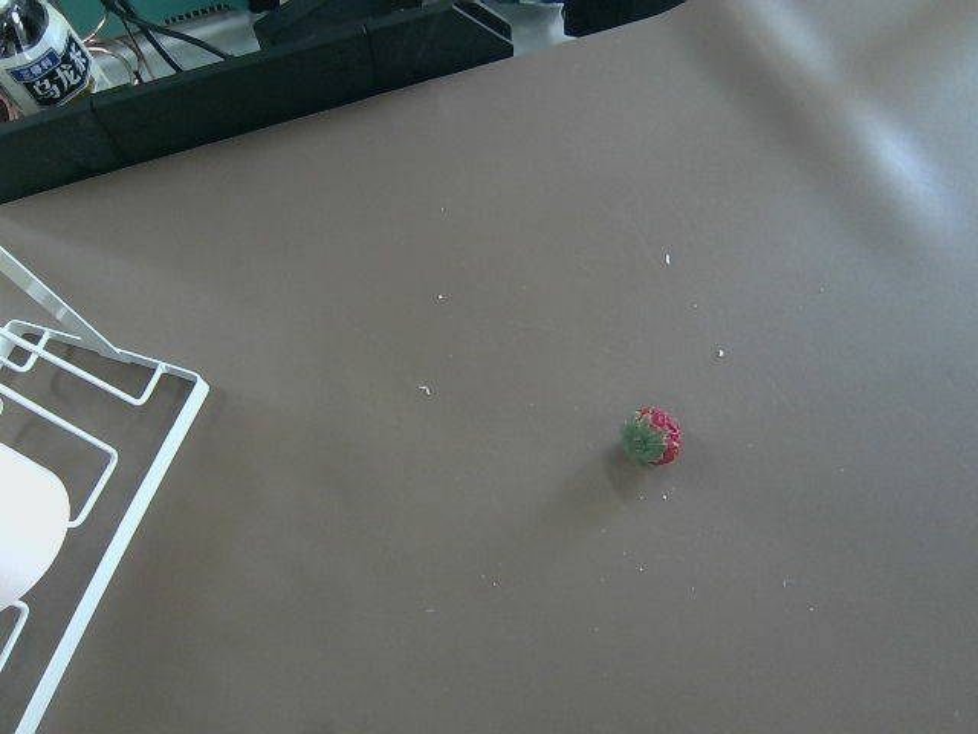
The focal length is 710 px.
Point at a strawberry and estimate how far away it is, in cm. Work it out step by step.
Location: (653, 435)
Endpoints: (632, 418), (673, 459)
Apparent size = sqrt((673 - 632)**2 + (459 - 418)**2) = 58 px
Real size ~ 3.0 cm
Depth = focal length * real size / apparent size = 710 * 3.0 / 58 = 36.7 cm
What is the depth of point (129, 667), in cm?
35.7
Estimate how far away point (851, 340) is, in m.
0.43
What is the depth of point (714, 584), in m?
0.37
